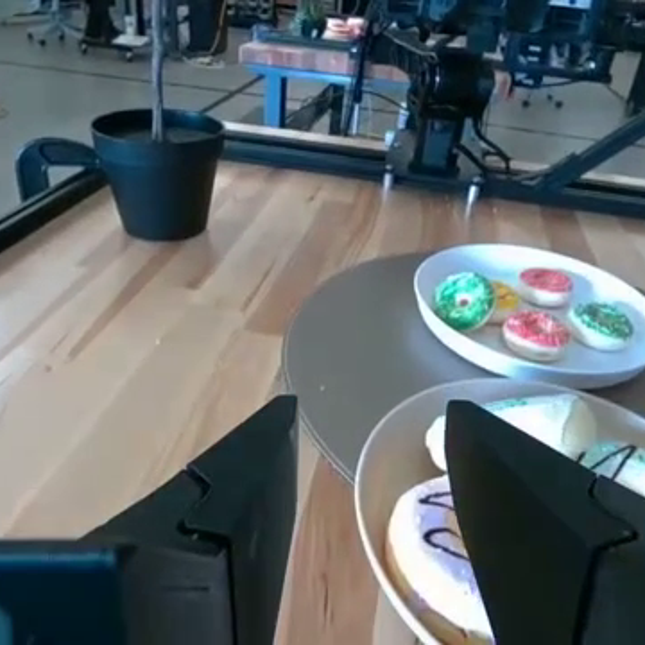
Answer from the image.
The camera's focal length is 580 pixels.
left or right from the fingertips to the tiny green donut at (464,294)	right
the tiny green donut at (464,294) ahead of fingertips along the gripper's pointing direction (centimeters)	33.2
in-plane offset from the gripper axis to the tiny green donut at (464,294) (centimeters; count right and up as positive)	(9.0, -7.3)
